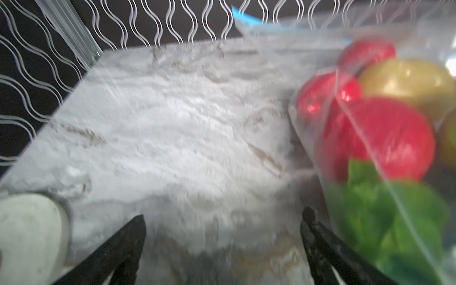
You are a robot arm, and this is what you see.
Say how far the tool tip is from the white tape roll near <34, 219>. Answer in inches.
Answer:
about 6.7 inches
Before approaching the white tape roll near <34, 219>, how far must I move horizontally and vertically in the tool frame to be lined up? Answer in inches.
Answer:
6.4 inches left, 1.5 inches down
